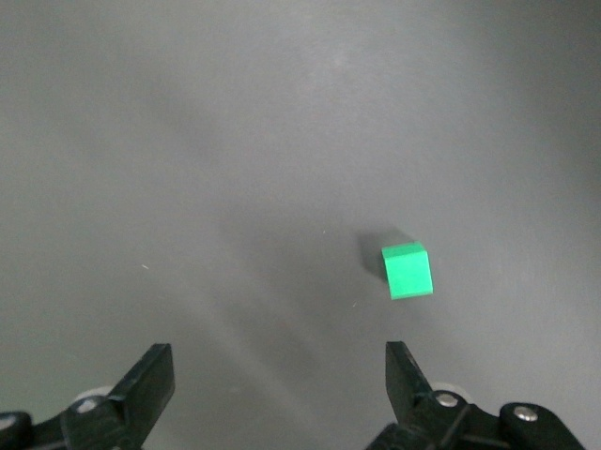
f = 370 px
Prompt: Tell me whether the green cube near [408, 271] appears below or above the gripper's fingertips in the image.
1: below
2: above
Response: 2

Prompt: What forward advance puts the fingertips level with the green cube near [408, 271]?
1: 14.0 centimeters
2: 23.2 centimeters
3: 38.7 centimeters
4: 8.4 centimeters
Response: 1

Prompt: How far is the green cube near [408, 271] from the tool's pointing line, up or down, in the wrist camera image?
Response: 1.5 centimeters up

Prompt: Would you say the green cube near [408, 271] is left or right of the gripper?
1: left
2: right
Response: 2

